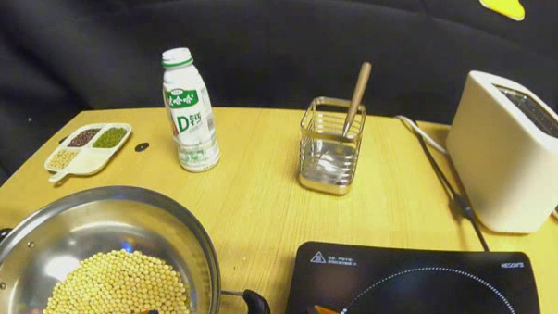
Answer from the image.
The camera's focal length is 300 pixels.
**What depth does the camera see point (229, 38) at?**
~60.7 cm

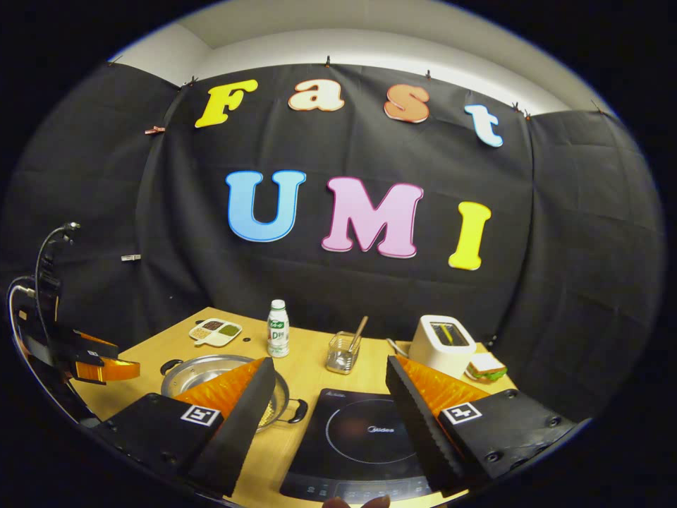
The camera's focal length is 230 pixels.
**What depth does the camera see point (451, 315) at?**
~90.0 cm

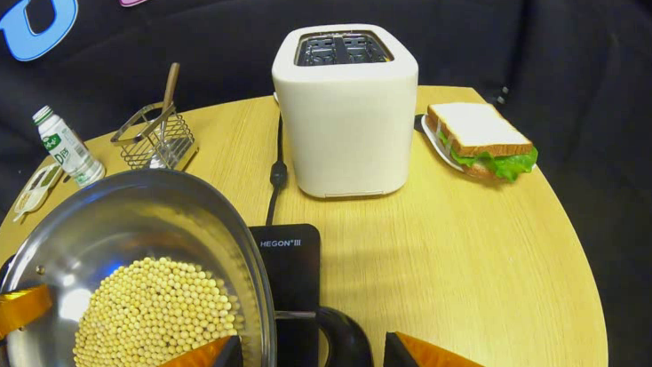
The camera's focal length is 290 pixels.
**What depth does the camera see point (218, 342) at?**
~11.8 cm

